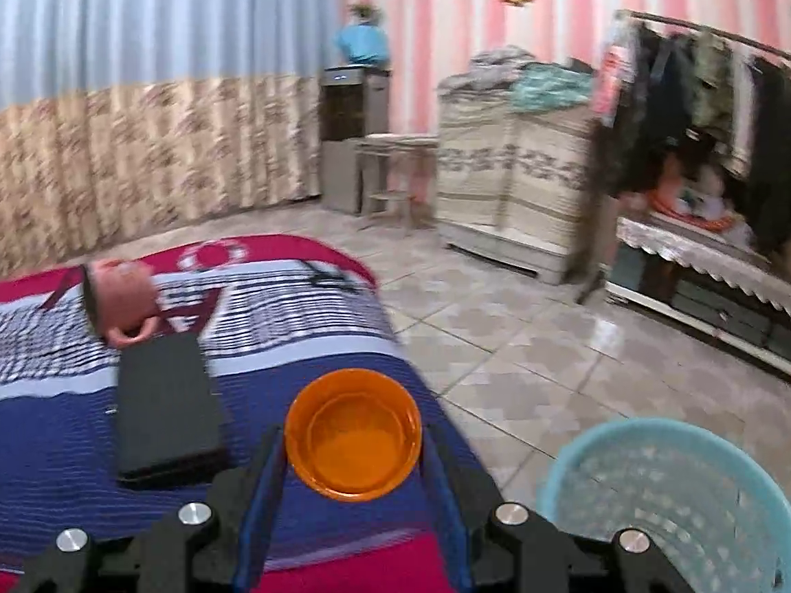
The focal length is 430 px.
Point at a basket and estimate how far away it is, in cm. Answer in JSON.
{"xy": [686, 526], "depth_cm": 26.9}
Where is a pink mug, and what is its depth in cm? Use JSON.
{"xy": [119, 306], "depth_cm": 35.7}
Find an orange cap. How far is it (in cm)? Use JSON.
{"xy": [353, 433], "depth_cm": 12.2}
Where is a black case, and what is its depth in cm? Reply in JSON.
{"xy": [168, 409], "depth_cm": 26.9}
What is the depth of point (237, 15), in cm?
211.0
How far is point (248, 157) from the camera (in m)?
2.63
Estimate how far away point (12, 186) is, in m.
1.64
